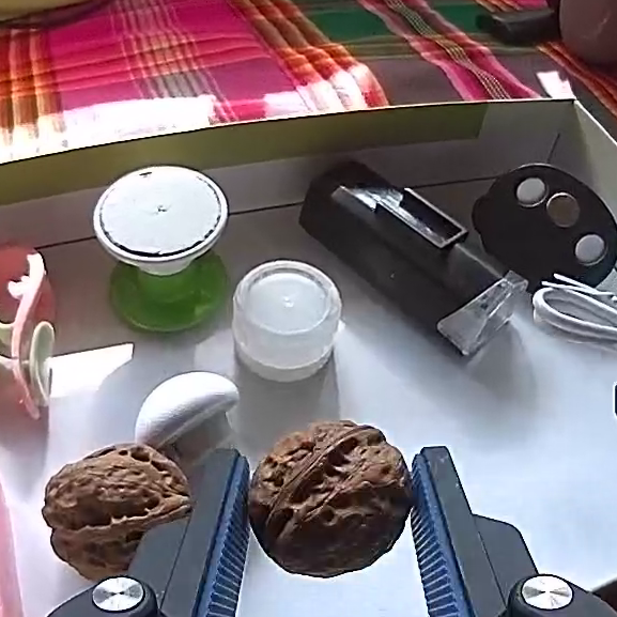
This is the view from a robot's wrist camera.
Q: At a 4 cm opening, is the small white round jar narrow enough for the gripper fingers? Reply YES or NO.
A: YES
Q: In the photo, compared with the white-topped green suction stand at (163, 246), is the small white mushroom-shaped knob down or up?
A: down
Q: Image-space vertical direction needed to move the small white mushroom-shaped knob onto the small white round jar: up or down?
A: up
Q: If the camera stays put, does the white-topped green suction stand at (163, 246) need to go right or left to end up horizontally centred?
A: right
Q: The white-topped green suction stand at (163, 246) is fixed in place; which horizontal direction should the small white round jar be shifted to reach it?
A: left
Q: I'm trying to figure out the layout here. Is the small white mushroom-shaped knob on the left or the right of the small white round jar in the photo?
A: left
